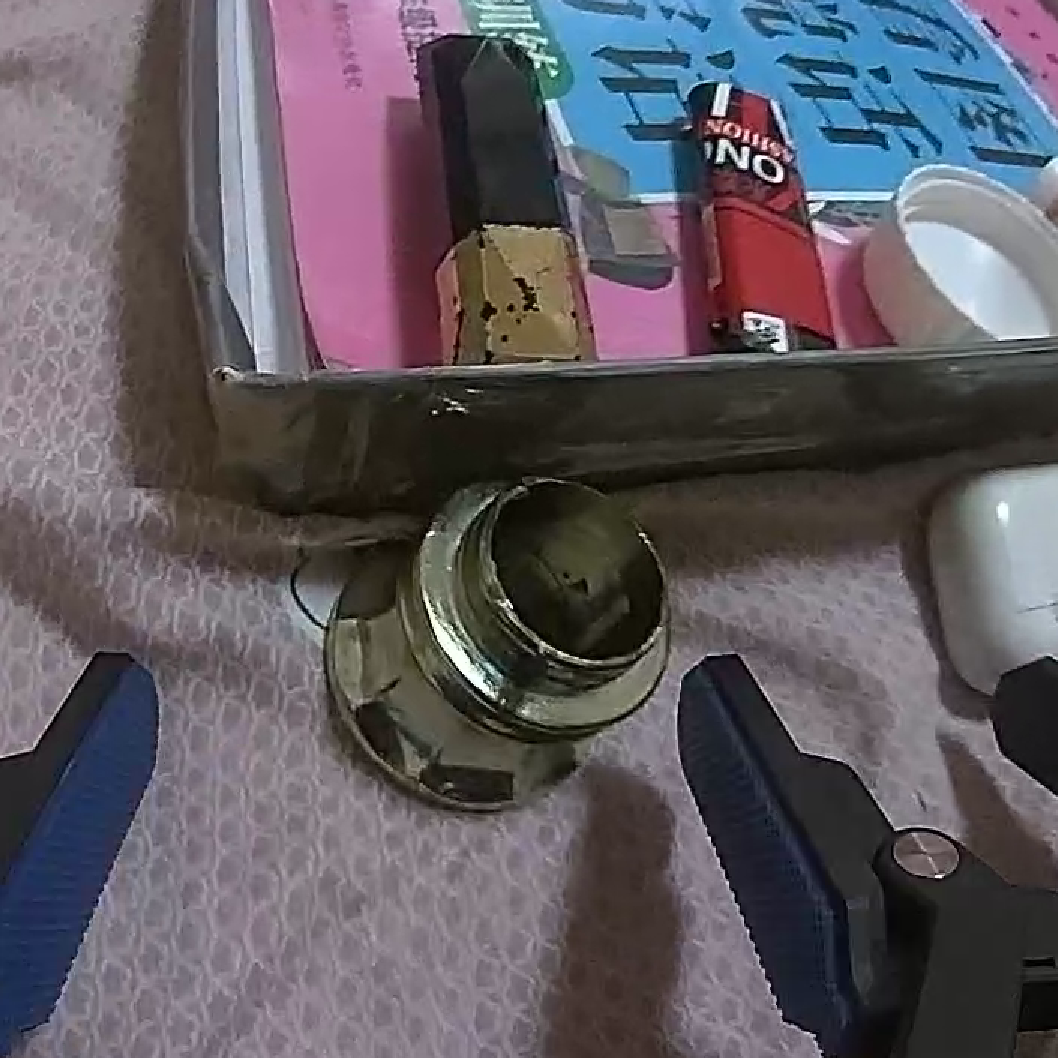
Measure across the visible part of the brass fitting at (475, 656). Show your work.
Actual span: about 4.8 cm
Edges: (347, 740), (652, 543)
Span in the image = sqrt((652 - 347)^2 + (740 - 543)^2) = 363 px
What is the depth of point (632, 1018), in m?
0.105
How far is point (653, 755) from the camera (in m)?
0.129
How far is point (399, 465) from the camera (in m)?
0.124
